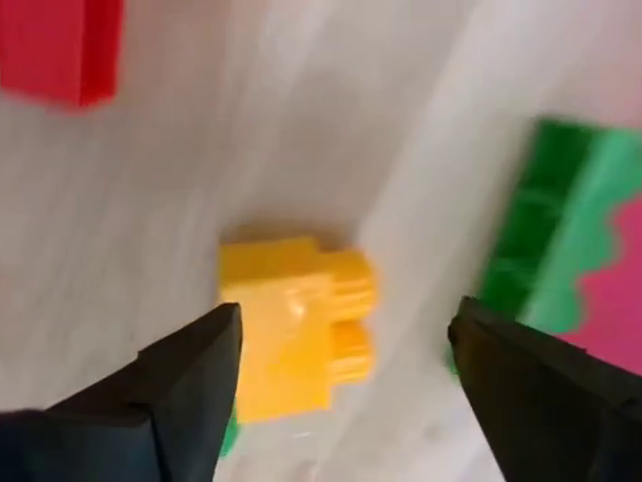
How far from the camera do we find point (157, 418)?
0.207 ft

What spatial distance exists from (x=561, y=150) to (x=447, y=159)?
0.136 feet

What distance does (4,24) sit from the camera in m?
0.10

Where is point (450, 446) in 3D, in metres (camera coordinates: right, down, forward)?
(0.080, 0.127, 0.271)

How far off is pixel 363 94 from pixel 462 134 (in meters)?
0.05

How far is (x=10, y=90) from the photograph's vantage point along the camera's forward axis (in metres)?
0.11

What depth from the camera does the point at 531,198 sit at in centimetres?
17.8

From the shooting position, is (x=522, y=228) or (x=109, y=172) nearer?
(x=109, y=172)

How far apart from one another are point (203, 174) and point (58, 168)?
4.8cm

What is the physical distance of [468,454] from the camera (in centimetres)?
27.9

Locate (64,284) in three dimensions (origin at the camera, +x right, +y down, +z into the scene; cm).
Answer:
(-9.8, 1.7, 16.0)

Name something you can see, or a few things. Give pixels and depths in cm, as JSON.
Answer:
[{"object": "yellow studded block", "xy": [294, 326], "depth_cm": 14.8}]

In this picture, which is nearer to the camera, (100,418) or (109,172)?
(100,418)

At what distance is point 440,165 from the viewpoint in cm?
18.2

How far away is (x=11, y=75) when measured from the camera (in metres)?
0.10

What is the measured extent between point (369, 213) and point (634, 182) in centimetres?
10.2

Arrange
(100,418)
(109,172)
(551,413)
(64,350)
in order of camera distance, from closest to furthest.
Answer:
(100,418), (551,413), (109,172), (64,350)

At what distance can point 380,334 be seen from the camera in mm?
214
